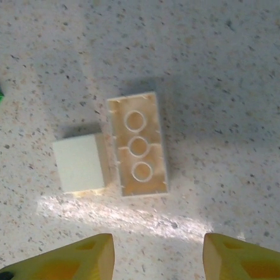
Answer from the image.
Operator: Forward distance along the tool axis, fingertips to the upside-down cream brick at (136, 144)?
Robot: 7 cm.
Operator: Can you confirm the jaws are lined up with the small cream brick at (81, 163) to within 4 cm?
Robot: No.
Operator: What distance along the pointing axis separates the jaws from the small cream brick at (81, 163)?
Robot: 8 cm.
Operator: Tell me if the tool tip is pointed at the upside-down cream brick at (136, 144) with no more than 2.7 cm of miss.
Robot: Yes.
